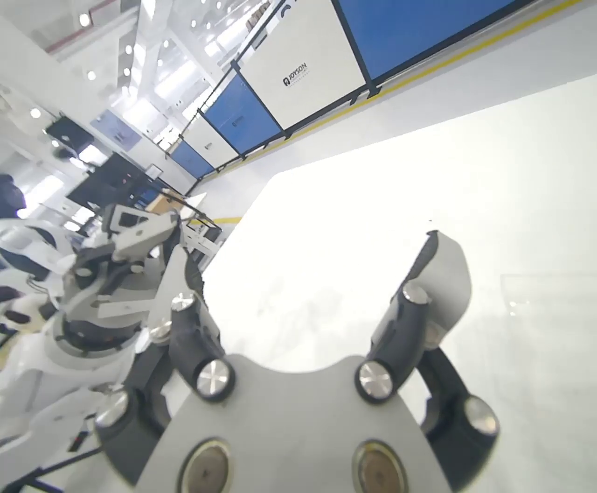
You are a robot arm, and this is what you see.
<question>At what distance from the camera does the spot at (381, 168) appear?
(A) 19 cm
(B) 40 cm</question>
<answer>B</answer>
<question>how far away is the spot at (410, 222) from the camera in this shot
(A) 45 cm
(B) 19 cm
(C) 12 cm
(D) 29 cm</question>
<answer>D</answer>
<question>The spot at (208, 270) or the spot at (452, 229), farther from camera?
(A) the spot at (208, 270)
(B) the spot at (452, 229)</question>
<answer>A</answer>
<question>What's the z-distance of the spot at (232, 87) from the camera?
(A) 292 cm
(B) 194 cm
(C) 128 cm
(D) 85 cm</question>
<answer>A</answer>
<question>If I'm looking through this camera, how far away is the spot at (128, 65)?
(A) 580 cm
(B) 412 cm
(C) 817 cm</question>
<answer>B</answer>
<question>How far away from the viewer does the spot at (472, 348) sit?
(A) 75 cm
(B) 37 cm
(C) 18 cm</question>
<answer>C</answer>
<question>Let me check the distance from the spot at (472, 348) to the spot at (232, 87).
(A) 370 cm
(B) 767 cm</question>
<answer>A</answer>
